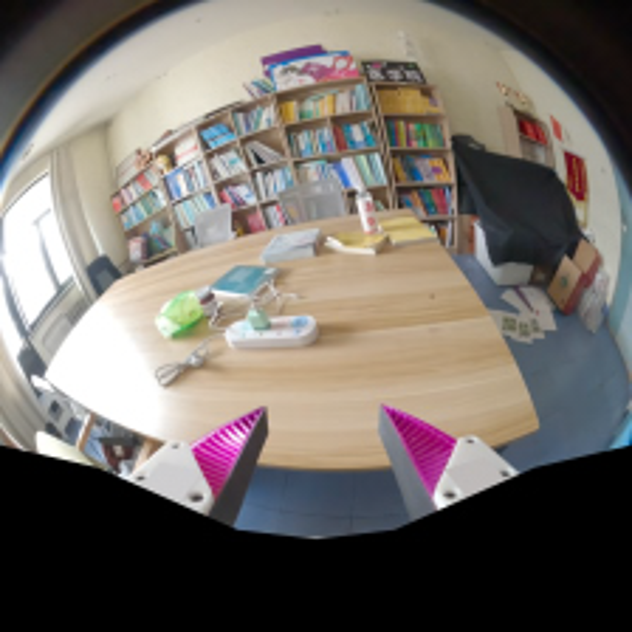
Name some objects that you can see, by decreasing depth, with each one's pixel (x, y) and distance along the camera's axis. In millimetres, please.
1. wooden bookshelf: [246, 218], 2263 mm
2. grey chair: [213, 227], 2159 mm
3. grey chair: [317, 198], 1689 mm
4. cardboard box: [517, 272], 1504 mm
5. grey book: [306, 241], 936 mm
6. yellow book: [404, 229], 908 mm
7. yellow book: [345, 241], 900 mm
8. white bottle: [362, 198], 847 mm
9. teal book: [241, 280], 841 mm
10. green plastic bag: [184, 311], 696 mm
11. white power strip: [286, 331], 545 mm

